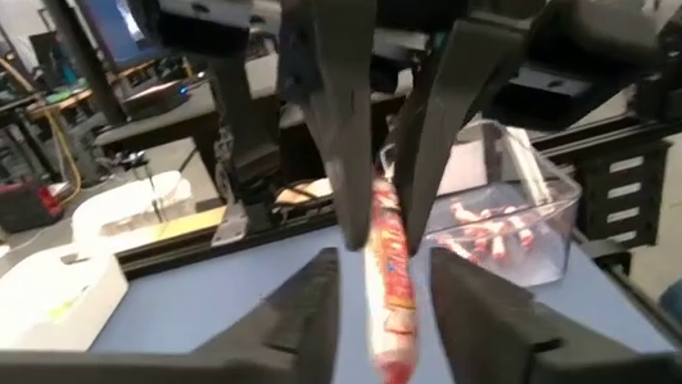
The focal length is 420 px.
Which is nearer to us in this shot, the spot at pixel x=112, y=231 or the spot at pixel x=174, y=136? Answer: The spot at pixel x=174, y=136.
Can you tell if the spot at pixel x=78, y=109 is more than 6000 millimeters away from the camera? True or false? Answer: False.
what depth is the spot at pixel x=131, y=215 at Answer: ~1482 millimeters.
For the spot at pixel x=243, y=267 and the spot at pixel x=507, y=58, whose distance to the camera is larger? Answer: The spot at pixel x=243, y=267.
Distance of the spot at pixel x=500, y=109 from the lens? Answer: ~188 millimeters.
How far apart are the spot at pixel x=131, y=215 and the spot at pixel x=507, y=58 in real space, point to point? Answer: ~1566 millimeters.
